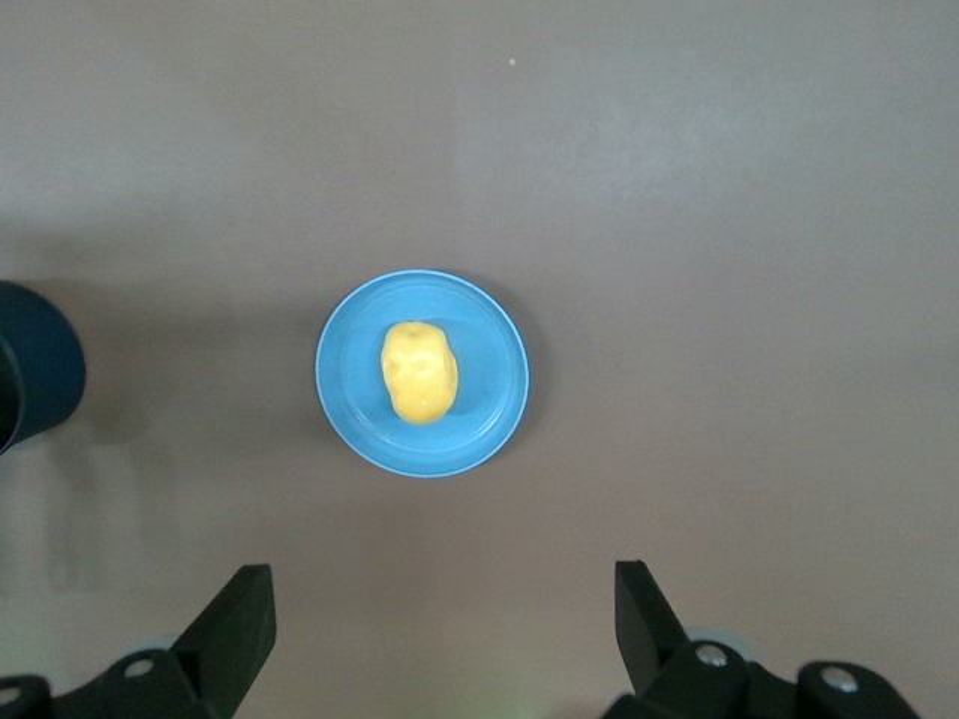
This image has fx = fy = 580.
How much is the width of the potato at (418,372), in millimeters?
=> 61
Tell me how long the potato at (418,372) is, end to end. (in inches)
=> 3.5
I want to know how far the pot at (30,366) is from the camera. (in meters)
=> 0.505
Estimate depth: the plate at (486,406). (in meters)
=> 0.543
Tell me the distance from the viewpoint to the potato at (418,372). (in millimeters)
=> 487
